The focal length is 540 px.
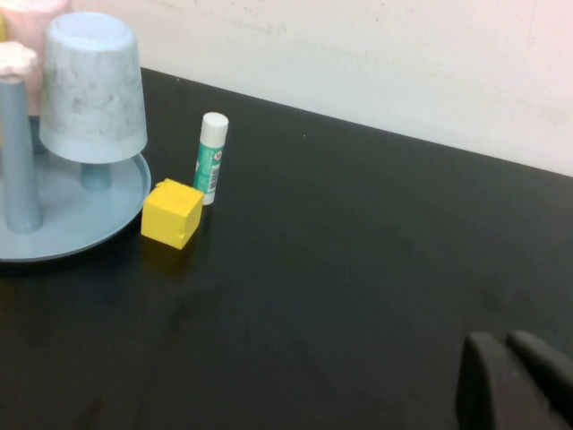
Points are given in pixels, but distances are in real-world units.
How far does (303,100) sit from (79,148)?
284 mm

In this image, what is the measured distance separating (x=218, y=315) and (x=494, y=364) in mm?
259

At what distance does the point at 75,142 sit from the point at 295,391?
0.197m

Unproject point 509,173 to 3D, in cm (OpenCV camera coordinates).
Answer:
(23.5, -5.0, 55.7)

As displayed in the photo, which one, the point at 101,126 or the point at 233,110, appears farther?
the point at 233,110

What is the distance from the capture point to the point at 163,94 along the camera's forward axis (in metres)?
0.515

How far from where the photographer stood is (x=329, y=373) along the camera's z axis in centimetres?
33.0

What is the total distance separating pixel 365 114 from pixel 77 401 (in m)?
0.396

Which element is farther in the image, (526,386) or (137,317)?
(137,317)

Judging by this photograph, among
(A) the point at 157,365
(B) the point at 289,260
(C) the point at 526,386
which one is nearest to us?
(C) the point at 526,386

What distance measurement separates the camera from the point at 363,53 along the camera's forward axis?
1.710ft

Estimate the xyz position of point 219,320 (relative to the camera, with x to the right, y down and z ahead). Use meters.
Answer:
(-0.038, 0.062, 0.339)

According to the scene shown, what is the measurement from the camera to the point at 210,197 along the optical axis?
1.364ft

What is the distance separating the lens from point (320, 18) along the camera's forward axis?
505 millimetres

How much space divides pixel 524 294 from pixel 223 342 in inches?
9.66

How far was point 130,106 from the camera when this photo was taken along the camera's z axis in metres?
0.332

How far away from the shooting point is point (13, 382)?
28.1cm

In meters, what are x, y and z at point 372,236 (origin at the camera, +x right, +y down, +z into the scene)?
(0.074, 0.012, 0.433)

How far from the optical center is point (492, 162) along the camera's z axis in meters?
0.566

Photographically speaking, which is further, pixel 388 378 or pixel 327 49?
pixel 327 49

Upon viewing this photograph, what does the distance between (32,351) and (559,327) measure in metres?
0.361

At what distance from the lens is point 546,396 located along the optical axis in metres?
0.087

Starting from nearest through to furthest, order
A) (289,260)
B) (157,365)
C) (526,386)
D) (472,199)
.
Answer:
(526,386) < (157,365) < (289,260) < (472,199)
